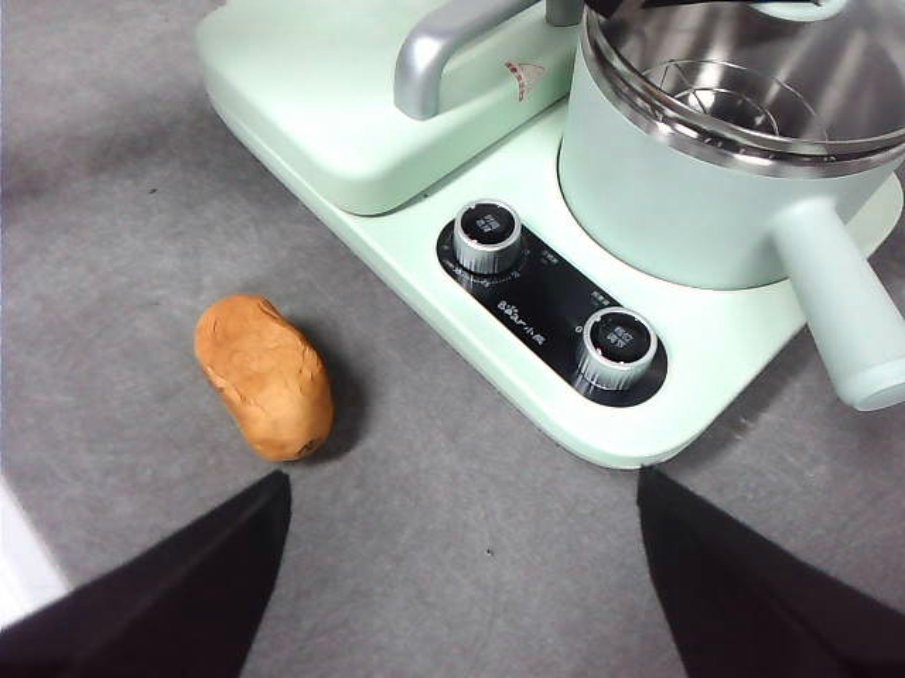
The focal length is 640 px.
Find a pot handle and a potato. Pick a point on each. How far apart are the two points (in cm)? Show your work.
Pot handle: pixel (856, 324), depth ≈ 23.6 cm
Potato: pixel (262, 366), depth ≈ 30.5 cm
Gap in the image plane ≈ 24.1 cm
Depth gap = 30.5 − 23.6 = 6.9 cm
Distance = √(gap in the image plane² + depth gap²) = √(24.1² + 6.9²) = 25.1 cm
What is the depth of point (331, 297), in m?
0.380
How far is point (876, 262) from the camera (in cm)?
39.9
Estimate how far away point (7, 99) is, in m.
0.461
